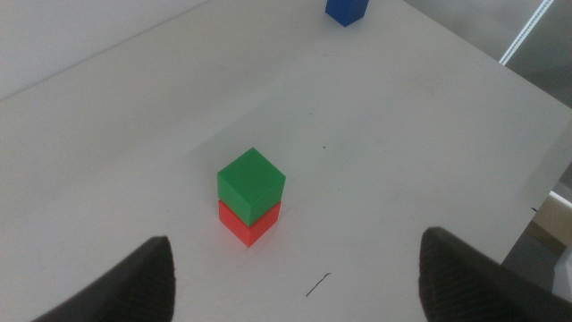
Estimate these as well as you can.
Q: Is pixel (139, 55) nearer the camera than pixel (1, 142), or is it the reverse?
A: pixel (1, 142)
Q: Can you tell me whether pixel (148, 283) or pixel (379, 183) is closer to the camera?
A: pixel (148, 283)
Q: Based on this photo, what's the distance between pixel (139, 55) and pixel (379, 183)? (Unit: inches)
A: 16.9
